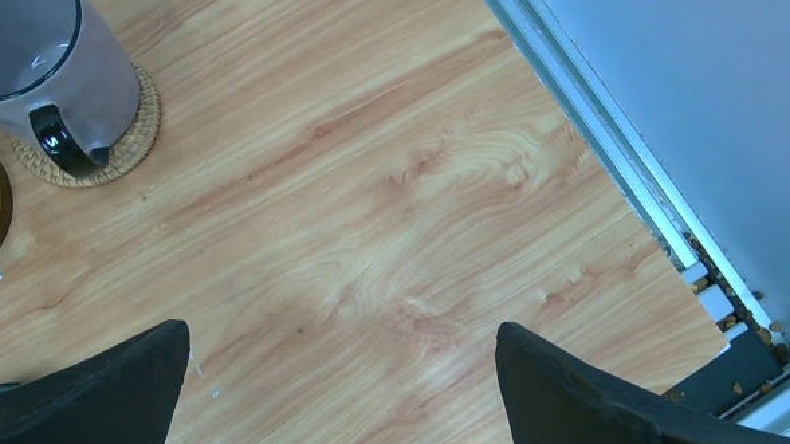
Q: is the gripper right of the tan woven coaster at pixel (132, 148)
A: yes
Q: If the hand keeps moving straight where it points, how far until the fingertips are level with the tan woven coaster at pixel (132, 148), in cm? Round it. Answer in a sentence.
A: I'd say 20 cm.
